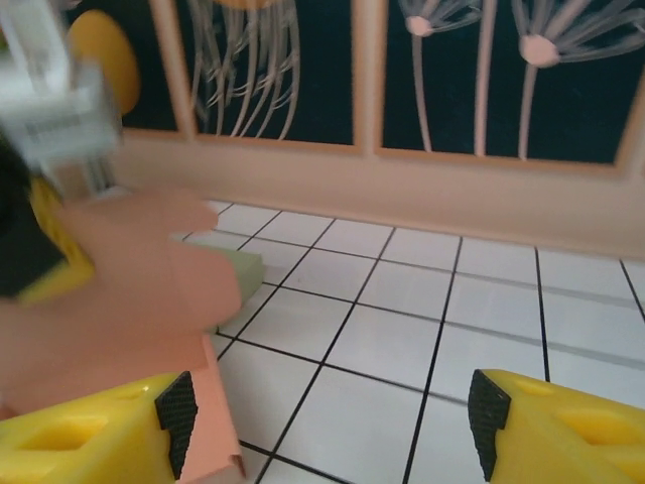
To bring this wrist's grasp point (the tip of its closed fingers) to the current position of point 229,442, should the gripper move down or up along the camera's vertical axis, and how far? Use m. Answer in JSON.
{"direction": "down", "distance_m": 0.112}

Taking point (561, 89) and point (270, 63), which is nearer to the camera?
point (561, 89)

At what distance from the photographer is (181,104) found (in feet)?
2.363

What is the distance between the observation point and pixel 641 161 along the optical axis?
49.0cm

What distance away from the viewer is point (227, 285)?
29.0 cm

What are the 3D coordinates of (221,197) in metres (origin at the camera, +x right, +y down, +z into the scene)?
(-0.194, -0.094, 0.765)

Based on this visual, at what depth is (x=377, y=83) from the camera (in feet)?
1.869

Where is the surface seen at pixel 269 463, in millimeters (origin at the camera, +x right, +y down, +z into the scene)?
(-40, 165, 301)

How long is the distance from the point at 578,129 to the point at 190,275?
503 mm

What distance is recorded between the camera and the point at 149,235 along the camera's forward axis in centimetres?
24.7

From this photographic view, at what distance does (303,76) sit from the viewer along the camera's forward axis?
0.607 m

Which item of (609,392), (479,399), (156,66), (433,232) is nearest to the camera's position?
(479,399)

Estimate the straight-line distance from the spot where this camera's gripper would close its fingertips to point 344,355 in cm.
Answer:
31.1

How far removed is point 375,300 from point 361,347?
78 millimetres

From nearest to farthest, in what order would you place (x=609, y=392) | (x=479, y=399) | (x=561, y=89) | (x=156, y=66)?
(x=479, y=399) → (x=609, y=392) → (x=561, y=89) → (x=156, y=66)

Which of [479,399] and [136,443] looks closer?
[136,443]

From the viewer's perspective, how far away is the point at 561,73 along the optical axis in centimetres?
48.0

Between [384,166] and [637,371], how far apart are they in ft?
1.319

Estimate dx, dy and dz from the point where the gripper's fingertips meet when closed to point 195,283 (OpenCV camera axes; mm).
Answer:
(-91, -8, 185)

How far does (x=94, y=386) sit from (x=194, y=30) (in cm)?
57.2

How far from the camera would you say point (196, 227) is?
0.827 ft

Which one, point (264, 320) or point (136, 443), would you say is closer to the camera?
point (136, 443)

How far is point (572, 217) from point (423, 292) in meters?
0.257

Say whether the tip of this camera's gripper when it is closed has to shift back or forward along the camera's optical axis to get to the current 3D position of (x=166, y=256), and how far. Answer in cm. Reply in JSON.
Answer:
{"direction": "forward", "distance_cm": 16.6}

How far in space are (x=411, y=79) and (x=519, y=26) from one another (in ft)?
0.459

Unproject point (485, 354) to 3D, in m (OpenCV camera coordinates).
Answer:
(0.159, 0.105, 0.387)

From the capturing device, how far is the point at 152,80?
72.1 centimetres
